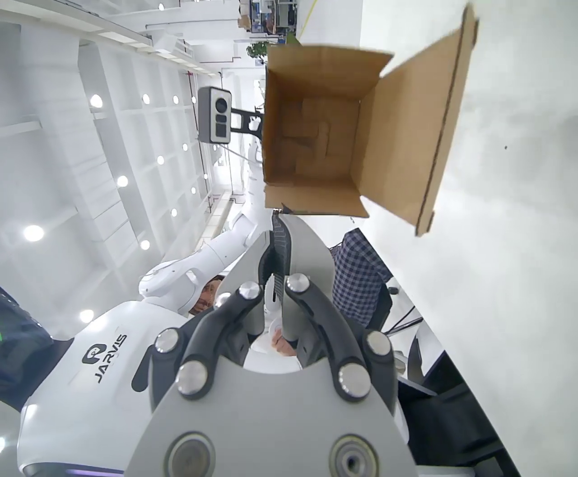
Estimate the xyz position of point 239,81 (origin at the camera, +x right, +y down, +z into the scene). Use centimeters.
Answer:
(-117.8, -370.3, 544.8)

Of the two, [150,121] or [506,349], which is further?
[150,121]

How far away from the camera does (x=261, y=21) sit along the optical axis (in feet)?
12.622

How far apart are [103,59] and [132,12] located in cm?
102.3

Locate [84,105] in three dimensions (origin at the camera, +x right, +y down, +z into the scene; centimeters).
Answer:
(-320.6, -191.3, 318.7)

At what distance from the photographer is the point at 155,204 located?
4.549 metres

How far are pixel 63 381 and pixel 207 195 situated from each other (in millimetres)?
6858

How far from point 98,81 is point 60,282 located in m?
3.294

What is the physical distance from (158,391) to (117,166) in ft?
16.503

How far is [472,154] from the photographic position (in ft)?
0.801

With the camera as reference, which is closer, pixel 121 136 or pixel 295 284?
pixel 295 284

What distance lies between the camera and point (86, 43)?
3.133 metres

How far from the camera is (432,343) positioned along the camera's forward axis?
2.094ft

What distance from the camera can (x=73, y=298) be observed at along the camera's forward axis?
117.94 inches

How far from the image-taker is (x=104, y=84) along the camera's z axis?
11.183 feet

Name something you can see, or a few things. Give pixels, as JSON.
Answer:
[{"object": "carton", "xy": [315, 135]}]

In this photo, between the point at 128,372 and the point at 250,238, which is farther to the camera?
the point at 250,238

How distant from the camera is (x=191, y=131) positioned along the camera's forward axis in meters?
5.986
